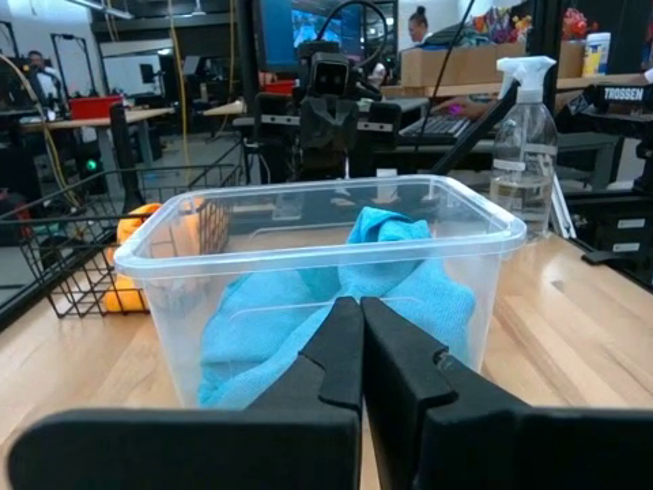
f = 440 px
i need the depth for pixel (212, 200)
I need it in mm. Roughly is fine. 411
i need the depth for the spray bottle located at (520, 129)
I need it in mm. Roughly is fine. 625
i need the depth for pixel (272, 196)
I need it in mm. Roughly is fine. 414
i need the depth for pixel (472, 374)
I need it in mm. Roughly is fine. 68
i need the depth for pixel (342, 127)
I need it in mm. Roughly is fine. 528
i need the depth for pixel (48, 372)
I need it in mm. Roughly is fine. 408
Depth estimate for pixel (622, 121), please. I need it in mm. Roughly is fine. 654
